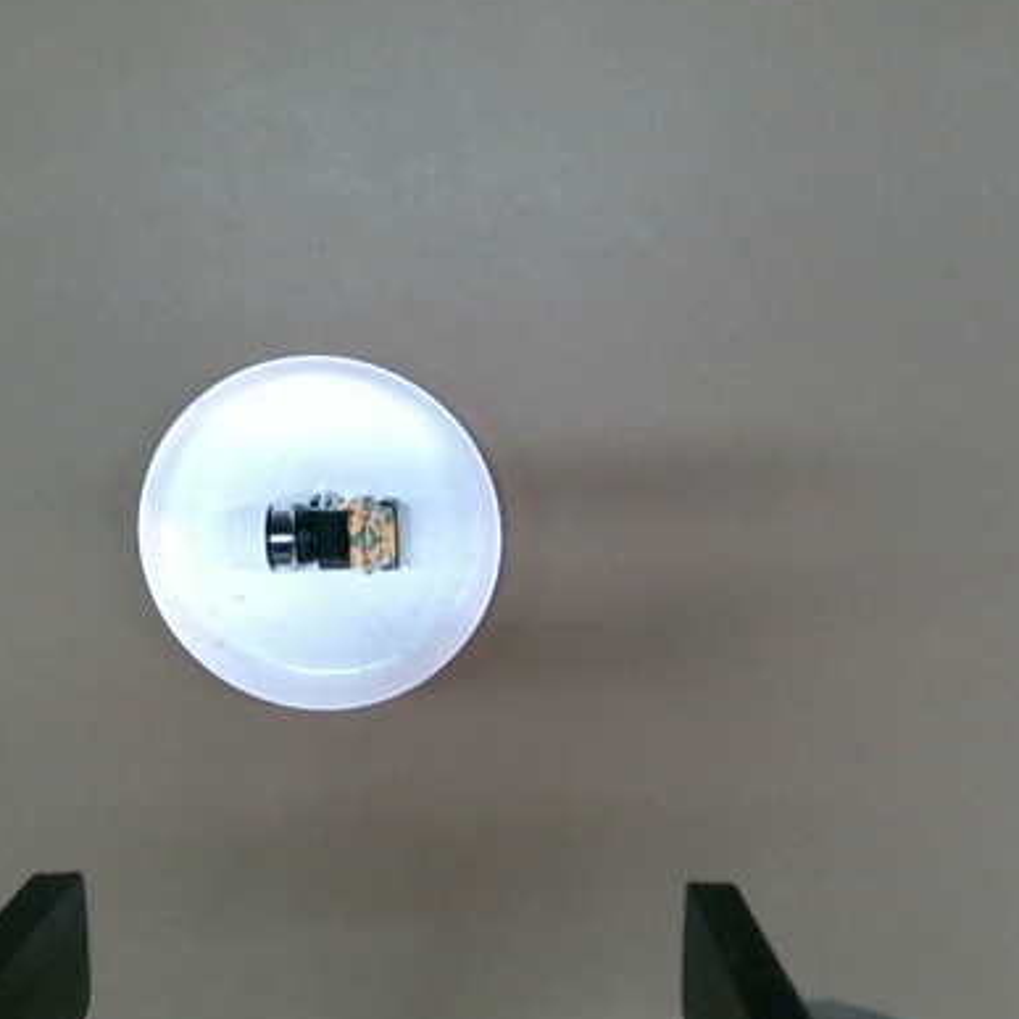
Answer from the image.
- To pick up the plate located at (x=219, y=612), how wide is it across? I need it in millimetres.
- 187 mm.
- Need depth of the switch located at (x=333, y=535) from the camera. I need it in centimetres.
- 50.6 cm.
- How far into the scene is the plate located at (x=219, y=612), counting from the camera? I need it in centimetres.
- 54.2 cm.
